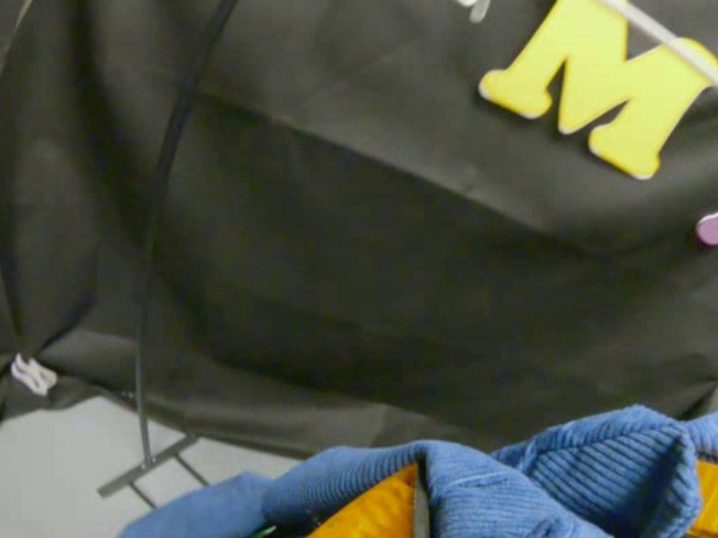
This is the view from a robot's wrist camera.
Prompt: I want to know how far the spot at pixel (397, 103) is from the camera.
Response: About 0.572 m from the camera.

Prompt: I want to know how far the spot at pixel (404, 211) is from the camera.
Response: About 0.669 m from the camera.

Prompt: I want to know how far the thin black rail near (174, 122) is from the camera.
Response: About 0.408 m from the camera.

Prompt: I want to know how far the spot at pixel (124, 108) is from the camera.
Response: About 0.604 m from the camera.

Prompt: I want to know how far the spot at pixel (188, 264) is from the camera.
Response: About 0.778 m from the camera.

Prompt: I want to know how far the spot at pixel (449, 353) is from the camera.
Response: About 0.866 m from the camera.

